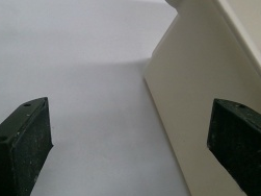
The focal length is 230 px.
1. Please report the distance between the lens and the white tray at column 192, row 102. Measure in m. Tell me briefly.
0.145 meters.
2. Given the spot at pixel column 78, row 194 and the spot at pixel column 215, row 146, return the one closer to the camera. Tell me briefly.
Pretty sure it's the spot at pixel column 215, row 146.
3. Does the spot at pixel column 202, row 34 lie farther from the camera than the spot at pixel column 166, row 88?
No.
4. How far does the spot at pixel column 100, row 192 sit from the spot at pixel column 78, row 194? Measure in m. Tell me briefly.
Around 0.014 meters, point to point.
5. distance from camera to the spot at pixel column 156, row 191? Measure in m. Tell me briefly.
Estimated at 0.153 meters.
6. Depth to the spot at pixel column 100, row 192, please. Measure in m. Tell me briefly.
Maybe 0.137 meters.
7. Along the viewing direction, how far away is the spot at pixel column 219, row 43? Measure in m. Tell me briefly.
I'd estimate 0.119 meters.
8. Roughly how far is the white tray at column 192, row 102 from the spot at pixel column 156, row 191 in the actual scene? Measure in m. Tell me briefly.
Just about 0.064 meters.
